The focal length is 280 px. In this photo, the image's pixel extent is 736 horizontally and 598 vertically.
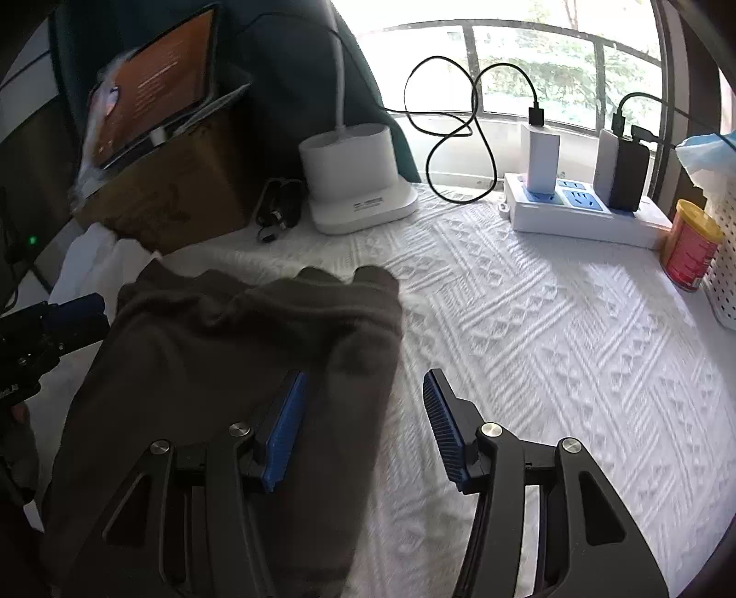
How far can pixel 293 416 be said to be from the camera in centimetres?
9.3

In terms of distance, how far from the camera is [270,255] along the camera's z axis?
217 millimetres

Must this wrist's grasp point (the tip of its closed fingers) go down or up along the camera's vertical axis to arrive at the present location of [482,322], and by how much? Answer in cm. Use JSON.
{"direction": "up", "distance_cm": 2.4}

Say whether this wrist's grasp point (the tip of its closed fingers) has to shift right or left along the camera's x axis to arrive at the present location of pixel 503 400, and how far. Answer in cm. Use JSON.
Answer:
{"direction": "right", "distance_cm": 6.0}

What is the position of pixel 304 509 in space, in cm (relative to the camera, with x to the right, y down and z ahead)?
(-2.2, 7.7, 8.2)

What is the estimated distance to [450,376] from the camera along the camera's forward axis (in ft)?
0.398

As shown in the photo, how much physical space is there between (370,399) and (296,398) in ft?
0.097

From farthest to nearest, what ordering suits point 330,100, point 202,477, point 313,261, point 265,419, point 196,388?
point 330,100, point 313,261, point 196,388, point 265,419, point 202,477

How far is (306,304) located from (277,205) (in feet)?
0.520

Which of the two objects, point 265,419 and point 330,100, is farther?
point 330,100

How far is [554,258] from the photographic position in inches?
6.22

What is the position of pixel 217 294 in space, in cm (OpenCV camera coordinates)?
(-9.6, -0.3, 17.0)

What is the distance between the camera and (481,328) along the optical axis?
0.135 metres

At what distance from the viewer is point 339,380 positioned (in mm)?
113

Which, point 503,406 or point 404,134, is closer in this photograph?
point 503,406

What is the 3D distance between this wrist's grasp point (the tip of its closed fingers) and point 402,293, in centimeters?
5.6

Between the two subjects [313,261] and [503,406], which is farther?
[313,261]

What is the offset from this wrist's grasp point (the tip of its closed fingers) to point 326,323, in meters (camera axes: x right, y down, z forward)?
(-0.018, -0.025, 0.001)

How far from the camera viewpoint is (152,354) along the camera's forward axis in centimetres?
13.8

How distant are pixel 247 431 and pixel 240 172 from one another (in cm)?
27.9

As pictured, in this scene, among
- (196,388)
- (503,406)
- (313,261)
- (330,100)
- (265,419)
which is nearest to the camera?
(265,419)

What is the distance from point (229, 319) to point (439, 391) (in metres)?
0.116

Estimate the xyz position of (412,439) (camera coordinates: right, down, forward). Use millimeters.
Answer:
(20, 57, 104)

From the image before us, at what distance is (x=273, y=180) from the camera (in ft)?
0.965

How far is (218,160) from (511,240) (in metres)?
0.275

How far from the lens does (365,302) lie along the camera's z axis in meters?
0.132

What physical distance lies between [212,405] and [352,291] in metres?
0.094
